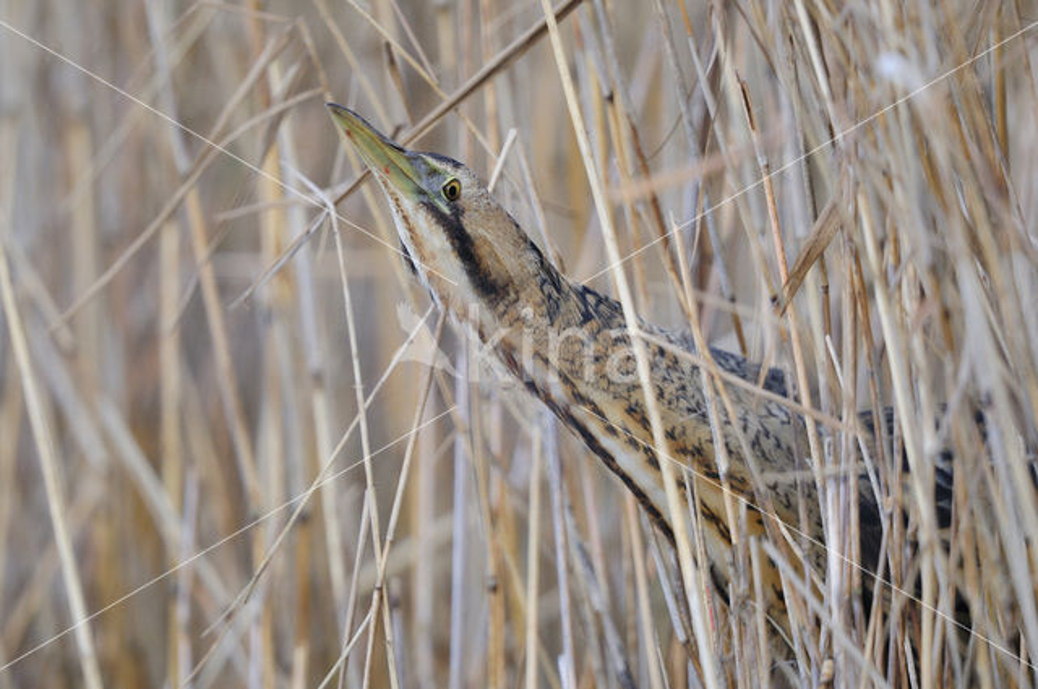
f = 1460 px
Along the viewing direction, how far away is the bird? A rough figure will do.
84 centimetres
Which is farther out, the spot at (x=960, y=91) or the spot at (x=594, y=428)?
the spot at (x=594, y=428)
Give me the range from the camera to the spot at (x=464, y=316). A rough figure will do.
83 centimetres
